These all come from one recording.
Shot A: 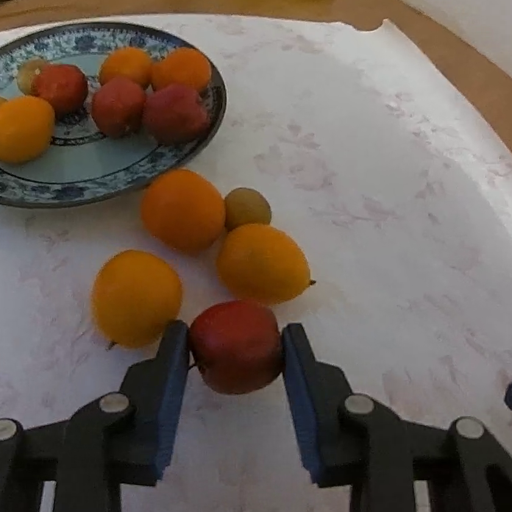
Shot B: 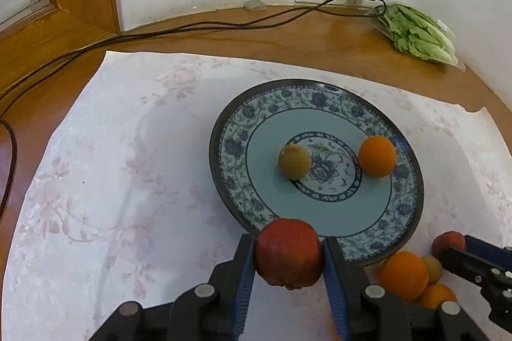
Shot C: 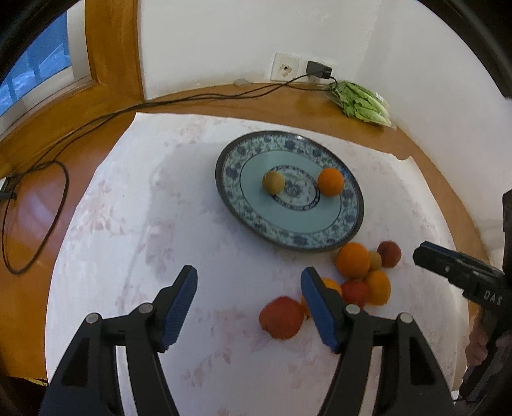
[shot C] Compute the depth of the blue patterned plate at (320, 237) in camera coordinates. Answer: 185 mm
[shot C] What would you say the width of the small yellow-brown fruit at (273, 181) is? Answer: 25 mm
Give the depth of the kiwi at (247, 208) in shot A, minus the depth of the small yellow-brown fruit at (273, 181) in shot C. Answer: -34 mm
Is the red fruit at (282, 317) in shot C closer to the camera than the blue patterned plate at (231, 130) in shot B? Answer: yes
